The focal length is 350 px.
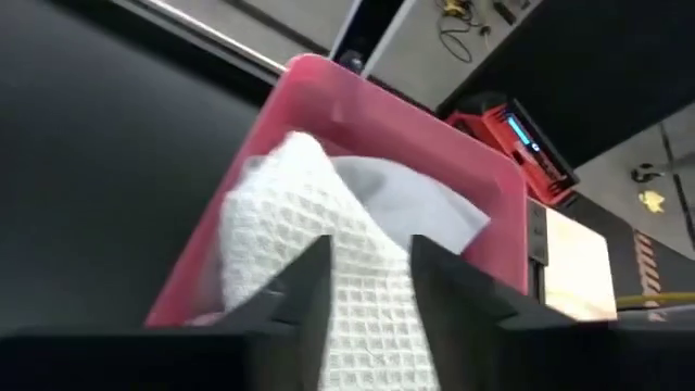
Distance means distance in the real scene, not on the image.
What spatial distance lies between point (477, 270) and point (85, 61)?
0.283 metres

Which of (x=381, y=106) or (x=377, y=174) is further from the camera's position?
(x=381, y=106)

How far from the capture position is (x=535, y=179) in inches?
45.00

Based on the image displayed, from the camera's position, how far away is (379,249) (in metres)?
0.163

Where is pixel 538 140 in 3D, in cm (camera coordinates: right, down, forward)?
(63.5, -16.8, 116.0)

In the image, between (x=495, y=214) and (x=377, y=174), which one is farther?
(x=495, y=214)

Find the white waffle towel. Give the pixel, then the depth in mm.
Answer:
(283, 217), 144 mm

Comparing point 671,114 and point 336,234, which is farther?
point 671,114

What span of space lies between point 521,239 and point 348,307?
147 millimetres

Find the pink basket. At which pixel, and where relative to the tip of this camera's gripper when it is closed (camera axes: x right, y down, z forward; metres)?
(358, 92), offset (-0.002, -0.085, 0.129)

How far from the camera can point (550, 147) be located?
113.7 cm

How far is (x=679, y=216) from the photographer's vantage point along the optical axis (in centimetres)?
212.7

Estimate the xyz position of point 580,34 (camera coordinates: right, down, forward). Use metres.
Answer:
(0.741, -0.496, 1.104)

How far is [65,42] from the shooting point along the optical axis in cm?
24.0

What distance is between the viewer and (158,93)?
0.820 ft

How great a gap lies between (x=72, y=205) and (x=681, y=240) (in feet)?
9.159

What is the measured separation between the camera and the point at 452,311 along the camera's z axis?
7.5 centimetres

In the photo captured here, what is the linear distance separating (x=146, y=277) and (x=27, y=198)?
77 mm

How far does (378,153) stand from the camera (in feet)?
0.887
